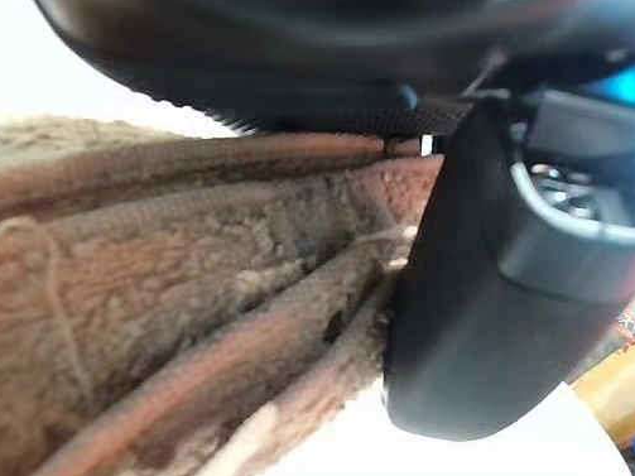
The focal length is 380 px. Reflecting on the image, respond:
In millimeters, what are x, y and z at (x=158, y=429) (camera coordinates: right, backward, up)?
(-28, -72, -35)

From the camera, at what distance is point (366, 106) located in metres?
0.065

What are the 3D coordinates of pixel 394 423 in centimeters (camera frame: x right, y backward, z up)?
(1.9, -9.4, -4.6)

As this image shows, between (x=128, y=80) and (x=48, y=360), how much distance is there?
0.162 ft

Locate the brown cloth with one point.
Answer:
[121,322]

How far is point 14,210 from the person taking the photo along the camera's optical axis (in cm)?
6.9

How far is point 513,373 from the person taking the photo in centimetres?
7.2

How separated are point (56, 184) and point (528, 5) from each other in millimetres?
78

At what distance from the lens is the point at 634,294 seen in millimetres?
55

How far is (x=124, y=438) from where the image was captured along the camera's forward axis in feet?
0.229

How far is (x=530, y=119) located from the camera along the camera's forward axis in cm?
5.3

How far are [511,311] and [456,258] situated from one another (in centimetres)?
1.3

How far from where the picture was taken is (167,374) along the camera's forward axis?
7.4 centimetres

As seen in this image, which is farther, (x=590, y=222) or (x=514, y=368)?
(x=514, y=368)

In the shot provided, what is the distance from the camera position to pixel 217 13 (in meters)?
0.050

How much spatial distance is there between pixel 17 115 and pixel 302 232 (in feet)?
0.183

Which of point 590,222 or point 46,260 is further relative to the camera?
point 46,260
